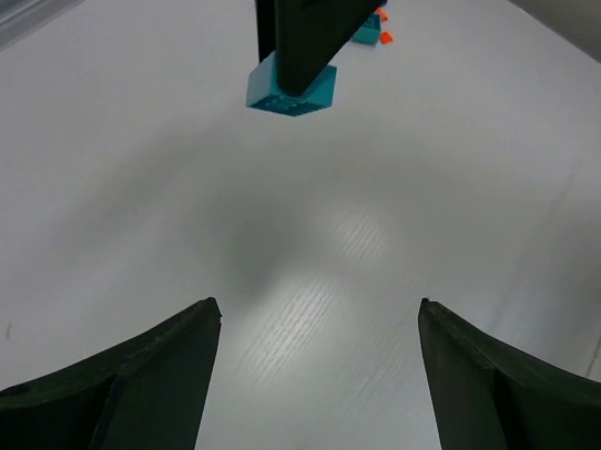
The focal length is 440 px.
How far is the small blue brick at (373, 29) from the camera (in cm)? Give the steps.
Physical span ≈ 3.6 cm
Edges: (362, 42), (381, 21)
Span in pixels = √((381 - 362)² + (42 - 21)²) = 28 px
Depth = focal length · physical span / span in pixels = 440 · 3.6 / 28 = 56.6 cm
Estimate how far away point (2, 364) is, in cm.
34.9
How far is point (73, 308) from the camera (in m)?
0.375
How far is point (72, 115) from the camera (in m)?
0.440
